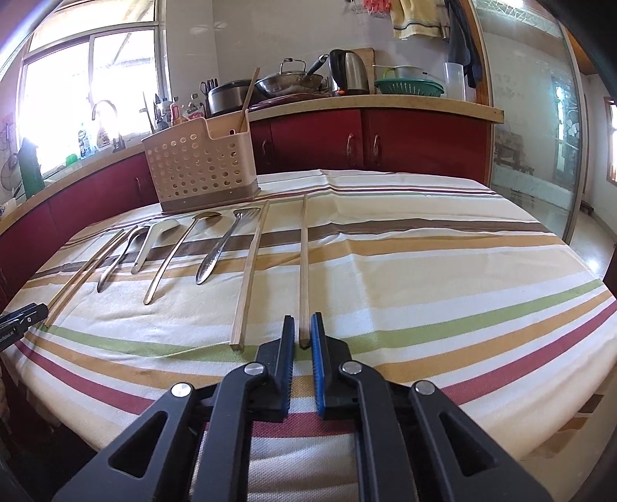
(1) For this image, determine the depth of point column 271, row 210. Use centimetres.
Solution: Maybe 29.6 centimetres.
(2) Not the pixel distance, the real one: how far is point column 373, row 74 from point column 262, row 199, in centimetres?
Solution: They're about 104.5 centimetres apart.
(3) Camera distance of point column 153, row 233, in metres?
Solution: Estimated at 0.257 metres.
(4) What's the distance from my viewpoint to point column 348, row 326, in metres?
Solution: I'd say 0.129 metres.
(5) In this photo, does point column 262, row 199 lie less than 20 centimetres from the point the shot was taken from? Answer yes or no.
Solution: no
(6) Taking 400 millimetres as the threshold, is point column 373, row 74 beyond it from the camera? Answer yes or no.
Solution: yes
